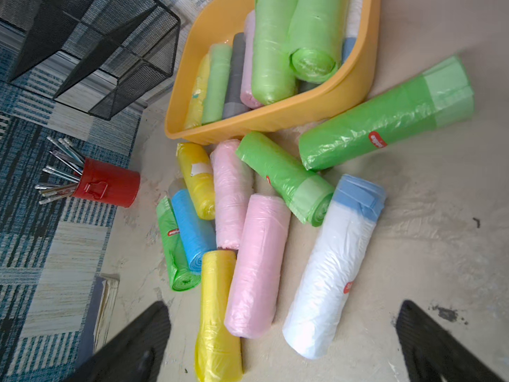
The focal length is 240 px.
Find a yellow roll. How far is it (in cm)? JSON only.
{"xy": [217, 346], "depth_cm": 26.0}
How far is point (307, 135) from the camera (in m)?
0.252
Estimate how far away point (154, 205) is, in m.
0.527
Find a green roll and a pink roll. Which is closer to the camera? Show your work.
Green roll: at (431, 102), depth: about 18.6 cm
Pink roll: at (254, 286), depth: about 24.4 cm
Comparison: 18.6 < 24.4
Closer: green roll
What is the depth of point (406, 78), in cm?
24.1
